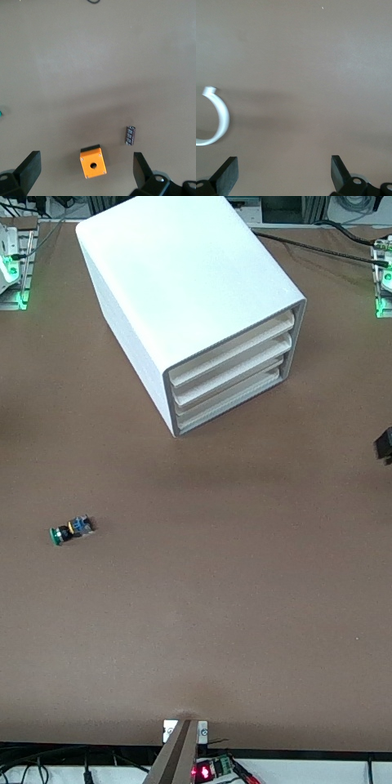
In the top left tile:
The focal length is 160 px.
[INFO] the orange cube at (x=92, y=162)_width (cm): 7.2
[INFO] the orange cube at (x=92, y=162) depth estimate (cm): 50.8
